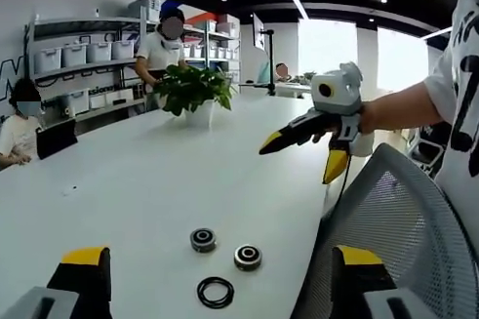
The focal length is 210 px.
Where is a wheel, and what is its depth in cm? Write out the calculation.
Pixel: (204, 239)
Edge pixels: (190, 240), (215, 240)
Size in pixels = 215 - 190 = 25 px
Actual size ~ 3.9 cm
Depth = focal length * actual size / size in pixels = 210 * 3.9 / 25 = 32.8 cm
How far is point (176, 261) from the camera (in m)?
0.285
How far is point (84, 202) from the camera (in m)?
0.415
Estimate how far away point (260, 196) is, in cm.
44.5
